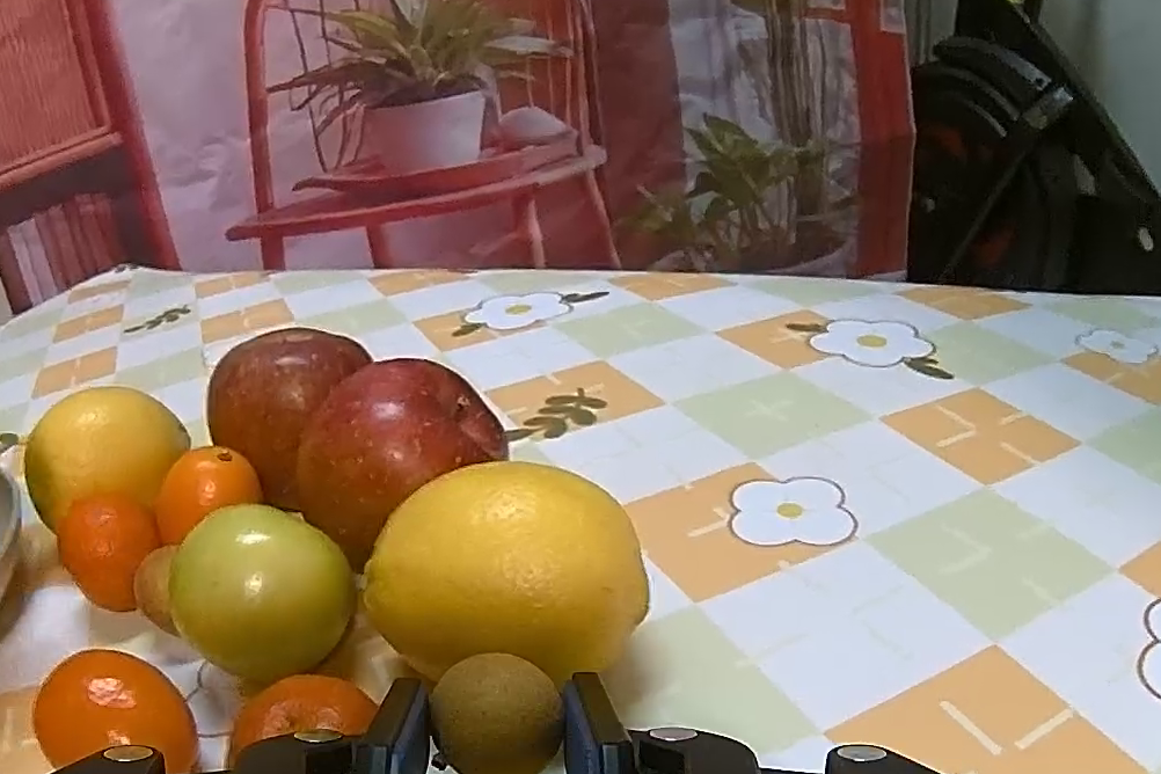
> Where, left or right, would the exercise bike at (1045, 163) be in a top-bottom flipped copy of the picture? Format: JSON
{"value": "right"}
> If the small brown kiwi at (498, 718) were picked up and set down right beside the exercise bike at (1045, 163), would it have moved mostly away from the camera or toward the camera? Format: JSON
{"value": "away from the camera"}
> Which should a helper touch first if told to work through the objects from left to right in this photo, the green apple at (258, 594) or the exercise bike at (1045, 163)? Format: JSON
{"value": "the green apple"}
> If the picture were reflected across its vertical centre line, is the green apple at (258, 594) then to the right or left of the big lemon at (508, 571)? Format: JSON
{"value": "right"}
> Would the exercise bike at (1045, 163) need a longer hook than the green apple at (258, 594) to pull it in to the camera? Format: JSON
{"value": "yes"}
